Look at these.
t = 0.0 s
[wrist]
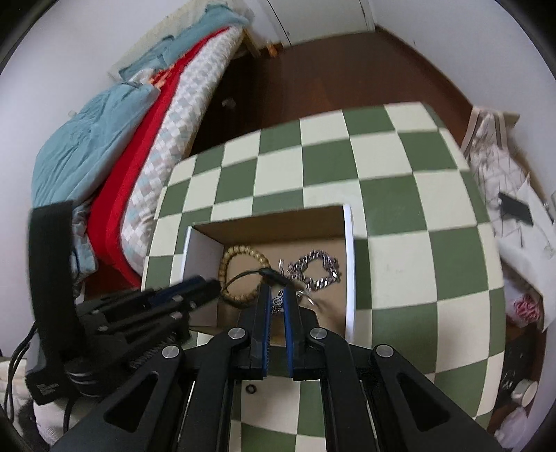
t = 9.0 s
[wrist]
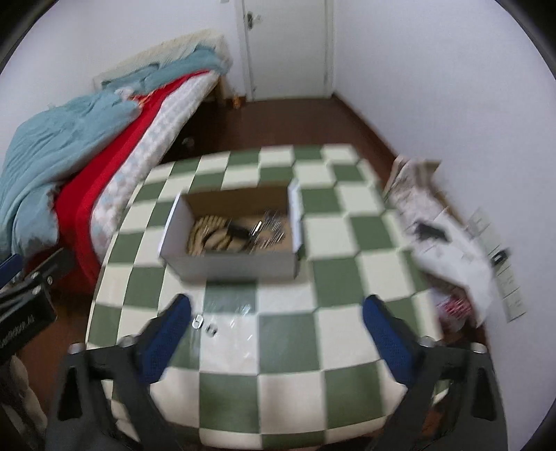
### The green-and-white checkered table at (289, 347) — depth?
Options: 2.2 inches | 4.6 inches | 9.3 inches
9.3 inches

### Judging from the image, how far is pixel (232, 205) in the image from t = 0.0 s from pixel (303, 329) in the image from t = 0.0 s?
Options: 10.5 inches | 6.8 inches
10.5 inches

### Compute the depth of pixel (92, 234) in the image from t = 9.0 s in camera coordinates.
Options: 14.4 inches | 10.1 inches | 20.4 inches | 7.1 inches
14.4 inches

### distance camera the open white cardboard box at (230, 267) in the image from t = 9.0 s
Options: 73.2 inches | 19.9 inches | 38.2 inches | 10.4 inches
10.4 inches

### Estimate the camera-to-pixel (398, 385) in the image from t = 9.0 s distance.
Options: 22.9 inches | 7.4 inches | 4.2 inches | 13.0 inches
7.4 inches

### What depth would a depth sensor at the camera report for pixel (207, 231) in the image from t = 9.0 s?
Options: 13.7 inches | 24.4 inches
13.7 inches

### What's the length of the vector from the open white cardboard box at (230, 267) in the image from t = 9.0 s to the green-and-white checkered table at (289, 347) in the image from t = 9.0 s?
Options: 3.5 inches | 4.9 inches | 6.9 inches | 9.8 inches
4.9 inches

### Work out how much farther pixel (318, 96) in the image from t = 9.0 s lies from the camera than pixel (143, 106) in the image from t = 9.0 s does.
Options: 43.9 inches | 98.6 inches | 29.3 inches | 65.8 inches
43.9 inches

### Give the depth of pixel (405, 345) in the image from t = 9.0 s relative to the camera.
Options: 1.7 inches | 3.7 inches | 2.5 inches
2.5 inches

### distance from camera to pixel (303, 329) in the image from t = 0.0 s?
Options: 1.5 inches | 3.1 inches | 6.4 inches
3.1 inches

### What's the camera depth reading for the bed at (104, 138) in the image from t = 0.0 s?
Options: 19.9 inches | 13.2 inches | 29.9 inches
19.9 inches

